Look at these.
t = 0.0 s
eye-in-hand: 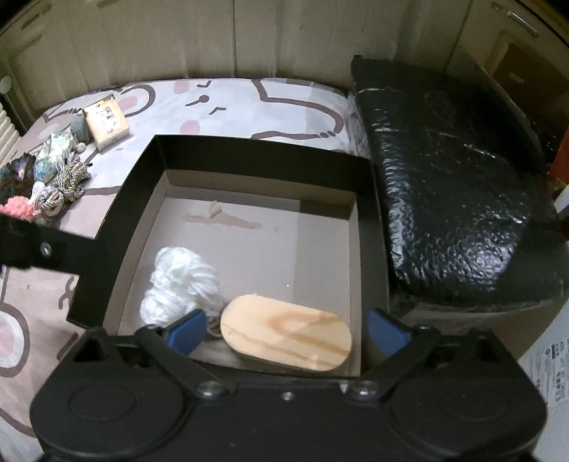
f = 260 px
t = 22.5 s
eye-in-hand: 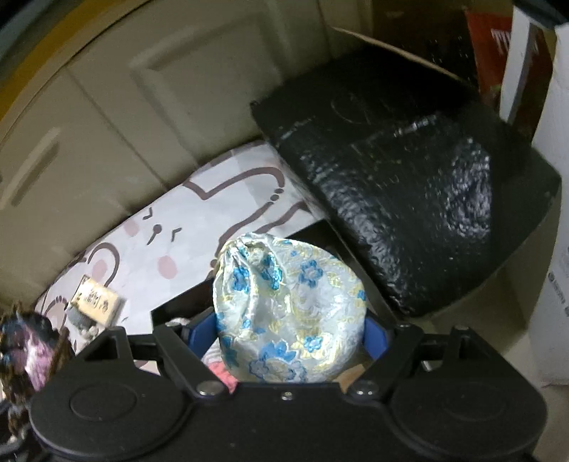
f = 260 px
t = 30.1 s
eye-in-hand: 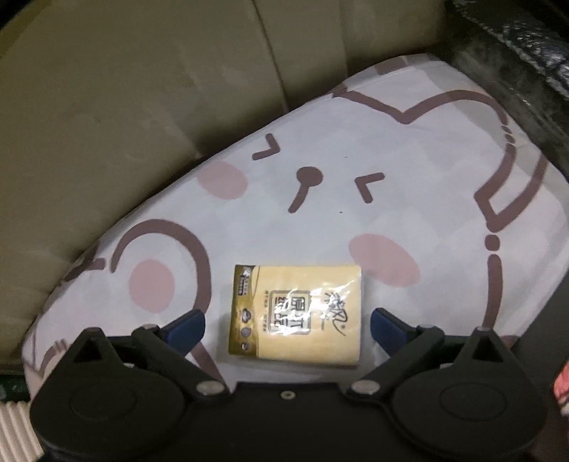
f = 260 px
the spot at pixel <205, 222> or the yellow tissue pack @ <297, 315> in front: yellow tissue pack @ <297, 315>
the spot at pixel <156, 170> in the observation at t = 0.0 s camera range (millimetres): 220
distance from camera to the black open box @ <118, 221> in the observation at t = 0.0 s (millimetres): 173
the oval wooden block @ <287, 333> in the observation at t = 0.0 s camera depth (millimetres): 172
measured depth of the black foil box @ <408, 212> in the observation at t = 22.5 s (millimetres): 201
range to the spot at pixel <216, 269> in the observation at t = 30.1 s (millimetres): 180
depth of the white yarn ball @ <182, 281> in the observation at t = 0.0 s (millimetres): 156
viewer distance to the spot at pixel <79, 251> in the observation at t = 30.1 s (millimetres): 212
